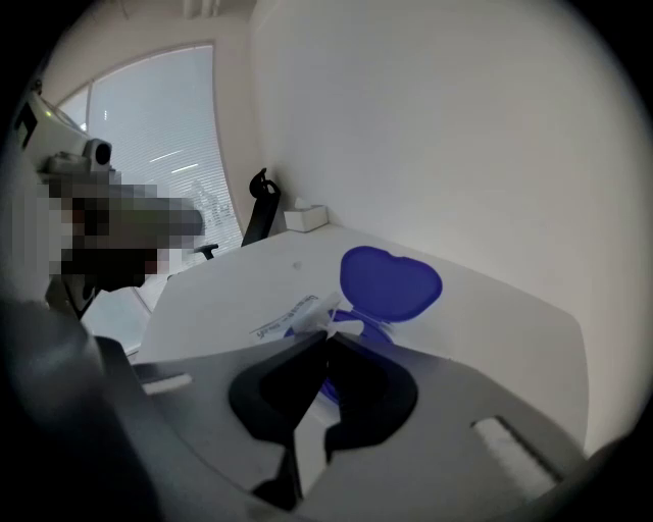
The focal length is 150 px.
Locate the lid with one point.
(390, 283)
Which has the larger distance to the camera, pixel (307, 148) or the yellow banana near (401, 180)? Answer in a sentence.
This image doesn't seem to have a yellow banana in it.
